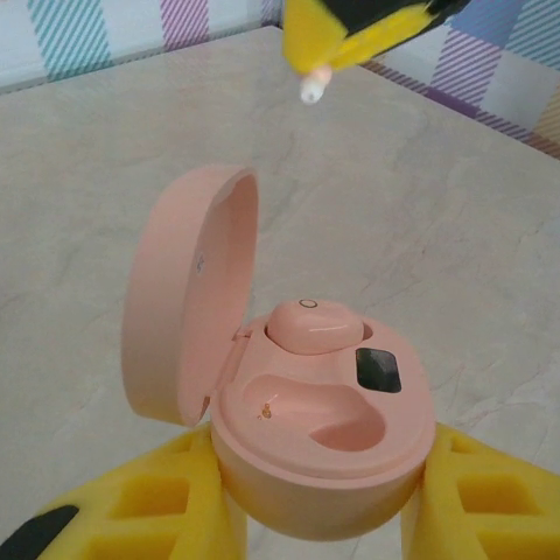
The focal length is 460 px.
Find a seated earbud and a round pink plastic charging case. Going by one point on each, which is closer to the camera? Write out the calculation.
Seated earbud: pixel (307, 327), depth ≈ 9.4 cm
Round pink plastic charging case: pixel (322, 454), depth ≈ 6.6 cm
Compare the depths: 6.6 < 9.4
Answer: round pink plastic charging case
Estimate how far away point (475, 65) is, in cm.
67.8
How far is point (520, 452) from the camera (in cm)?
30.3
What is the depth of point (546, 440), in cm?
31.3
